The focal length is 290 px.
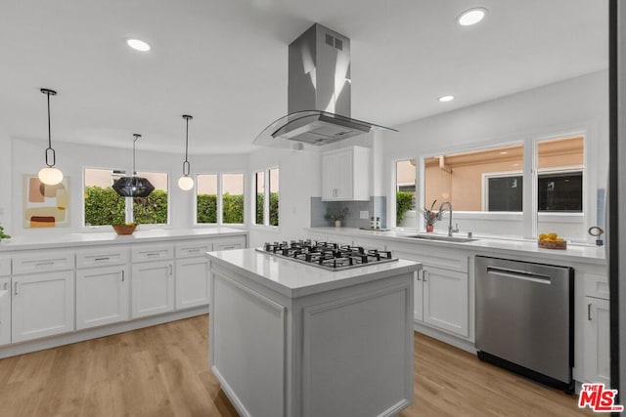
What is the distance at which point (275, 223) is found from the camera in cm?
584

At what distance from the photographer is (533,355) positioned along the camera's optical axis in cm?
230

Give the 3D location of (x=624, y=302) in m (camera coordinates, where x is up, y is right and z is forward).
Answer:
(-0.18, 0.59, 0.56)

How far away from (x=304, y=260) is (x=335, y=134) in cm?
94

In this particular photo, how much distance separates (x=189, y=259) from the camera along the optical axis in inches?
143

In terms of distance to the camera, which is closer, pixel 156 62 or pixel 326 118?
pixel 326 118

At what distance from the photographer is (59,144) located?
529cm

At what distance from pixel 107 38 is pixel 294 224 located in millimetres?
3487

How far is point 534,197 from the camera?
2.98 m

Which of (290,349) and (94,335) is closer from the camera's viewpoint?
(290,349)

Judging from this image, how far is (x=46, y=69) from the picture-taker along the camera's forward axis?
2.47 m

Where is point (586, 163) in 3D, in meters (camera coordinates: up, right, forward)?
(0.40, 2.43, 2.62)

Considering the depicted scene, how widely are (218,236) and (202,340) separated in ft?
4.25

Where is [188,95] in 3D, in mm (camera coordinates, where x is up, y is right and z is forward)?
(1191, -1309, 3096)

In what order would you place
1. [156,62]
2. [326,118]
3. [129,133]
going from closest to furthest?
[326,118], [156,62], [129,133]

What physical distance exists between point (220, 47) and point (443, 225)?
10.4 feet

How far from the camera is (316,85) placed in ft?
6.35

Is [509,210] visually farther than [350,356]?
Yes

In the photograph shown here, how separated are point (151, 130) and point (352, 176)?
10.3ft

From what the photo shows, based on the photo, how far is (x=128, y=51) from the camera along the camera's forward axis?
220 cm

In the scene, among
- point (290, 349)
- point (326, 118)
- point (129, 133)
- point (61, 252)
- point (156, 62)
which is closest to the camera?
point (290, 349)

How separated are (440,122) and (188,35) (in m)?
2.98

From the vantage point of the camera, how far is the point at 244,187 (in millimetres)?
6660
